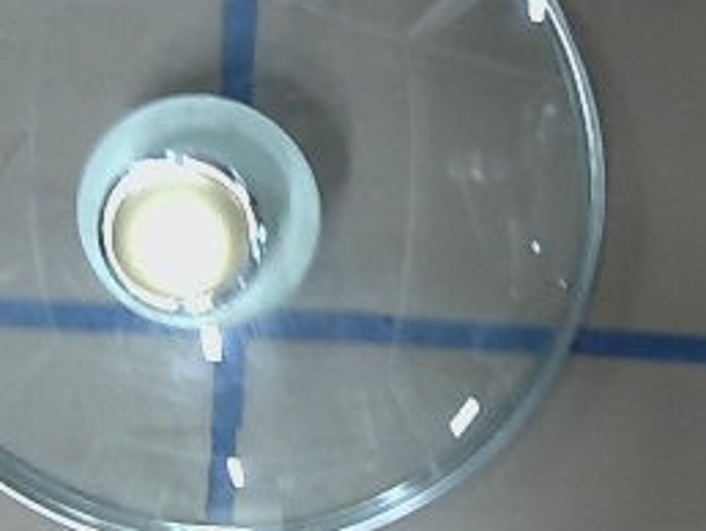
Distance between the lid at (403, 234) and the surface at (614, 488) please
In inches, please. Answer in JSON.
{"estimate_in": 4.3}
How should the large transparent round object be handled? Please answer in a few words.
Gently, as it may break
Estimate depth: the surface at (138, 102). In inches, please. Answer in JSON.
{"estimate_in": 15.3}
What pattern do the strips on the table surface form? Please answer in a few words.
A blue cross
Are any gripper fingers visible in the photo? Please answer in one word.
No
